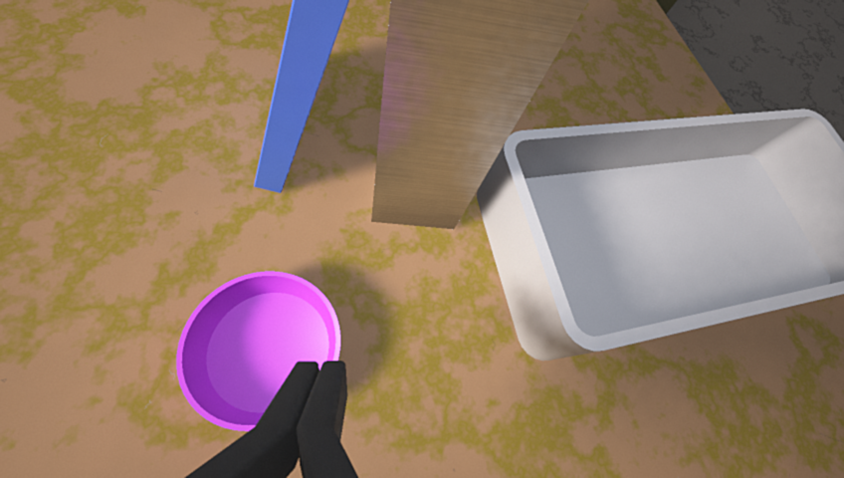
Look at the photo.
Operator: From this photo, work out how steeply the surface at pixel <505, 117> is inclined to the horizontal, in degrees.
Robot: 90
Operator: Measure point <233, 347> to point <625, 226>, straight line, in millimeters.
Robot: 239
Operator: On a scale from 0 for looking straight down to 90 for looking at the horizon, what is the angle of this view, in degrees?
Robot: 24
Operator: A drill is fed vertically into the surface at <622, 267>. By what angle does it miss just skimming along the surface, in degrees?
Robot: 90
